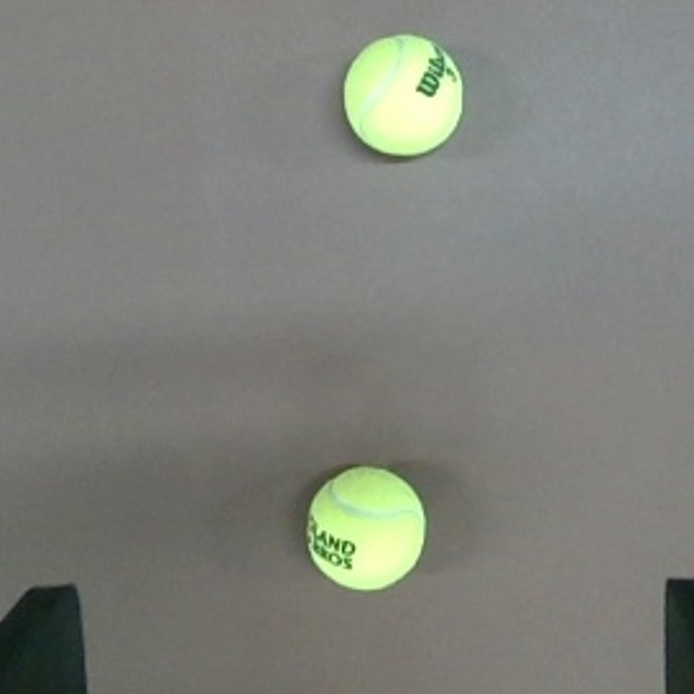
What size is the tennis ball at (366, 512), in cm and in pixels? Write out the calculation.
Real size ≈ 6.7 cm
Endpoints: (366, 468), (366, 590)
Size in pixels = 590 - 468 = 122 px
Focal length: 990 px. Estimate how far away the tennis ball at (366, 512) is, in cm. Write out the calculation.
Depth = focal length · real size / size in pixels = 990 · 6.7 / 122 = 54.4 cm
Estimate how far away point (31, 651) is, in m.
0.131
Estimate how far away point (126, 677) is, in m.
0.605
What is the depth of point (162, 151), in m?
0.594
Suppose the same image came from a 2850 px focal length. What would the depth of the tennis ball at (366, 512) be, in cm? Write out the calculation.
Depth = focal length · real size / size in pixels = 2850 · 6.7 / 122 = 156.5 cm
